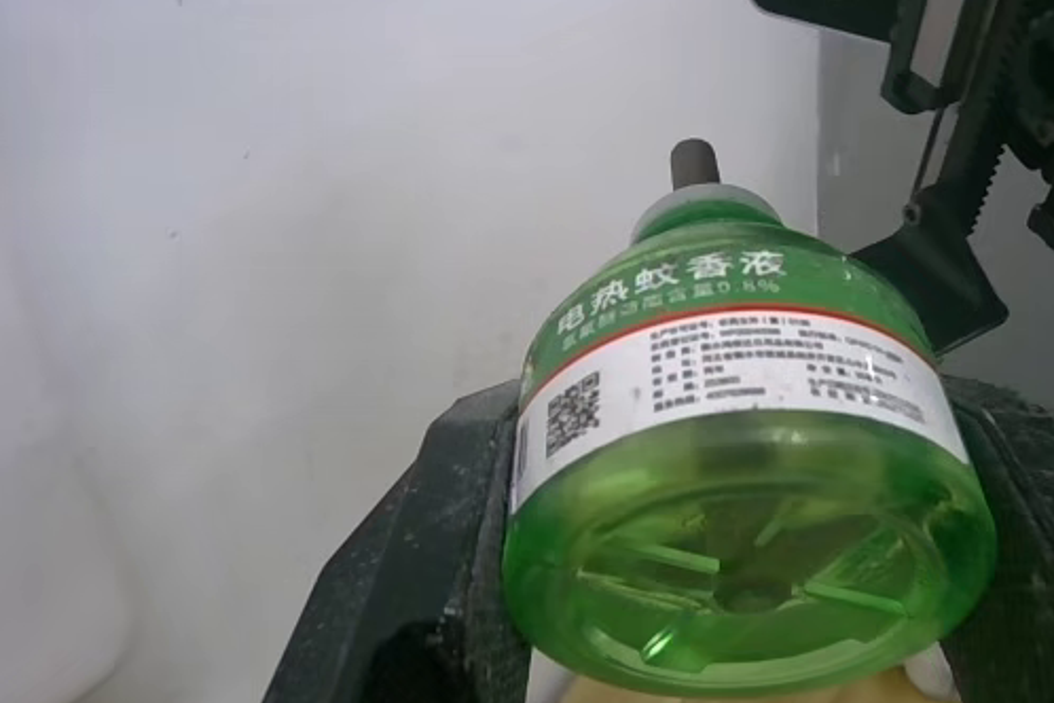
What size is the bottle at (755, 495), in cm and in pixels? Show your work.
Actual span ≈ 4.6 cm
Opposite edges: (532, 344), (953, 628)
Span in the image = √((953 - 532)² + (628 - 344)²) = 508 px
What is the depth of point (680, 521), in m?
0.06
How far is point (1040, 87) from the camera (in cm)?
13.4
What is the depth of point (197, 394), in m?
0.27
